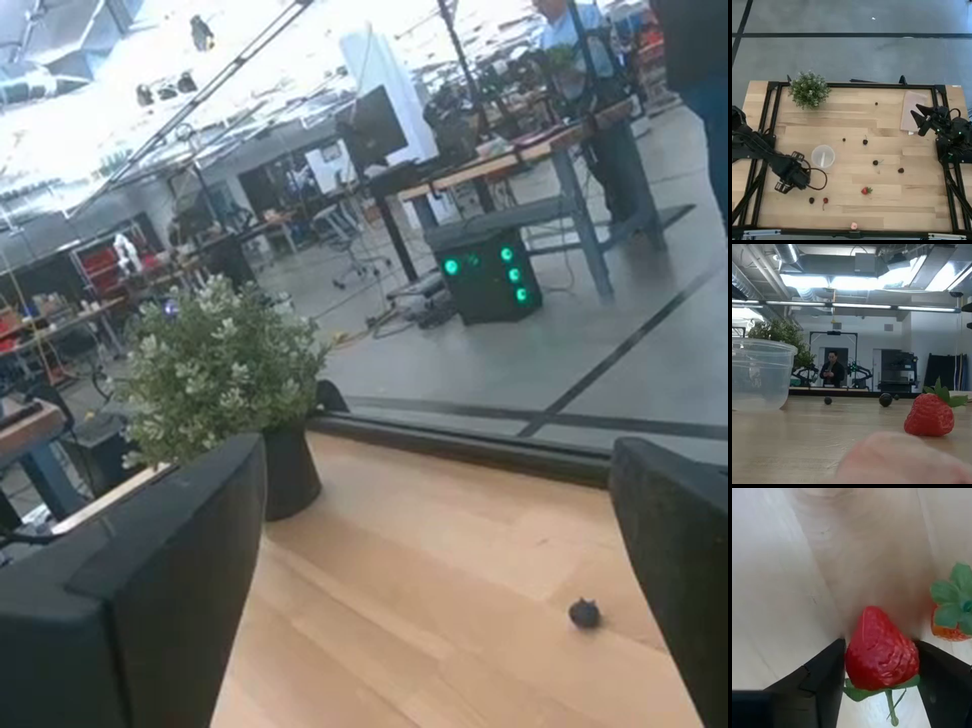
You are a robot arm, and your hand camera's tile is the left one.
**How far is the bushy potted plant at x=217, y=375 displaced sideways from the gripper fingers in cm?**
Left: 14.3 centimetres

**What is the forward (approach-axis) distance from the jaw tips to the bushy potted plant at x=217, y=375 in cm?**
38.4 centimetres

